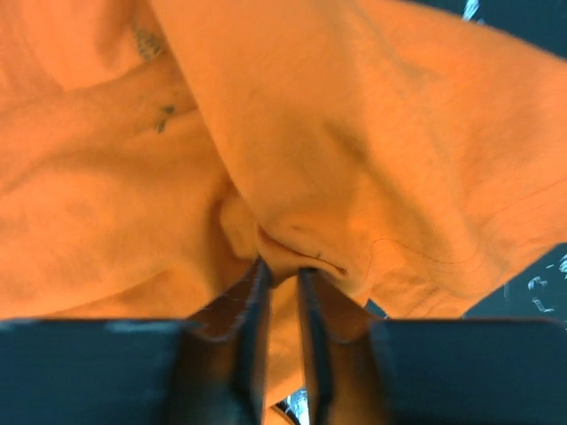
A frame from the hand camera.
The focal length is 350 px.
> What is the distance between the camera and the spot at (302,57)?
I'd say 124 millimetres.
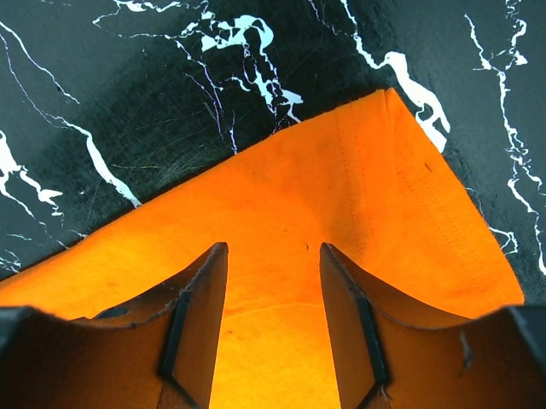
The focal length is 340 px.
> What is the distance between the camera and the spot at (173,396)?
I'd say 74 millimetres.
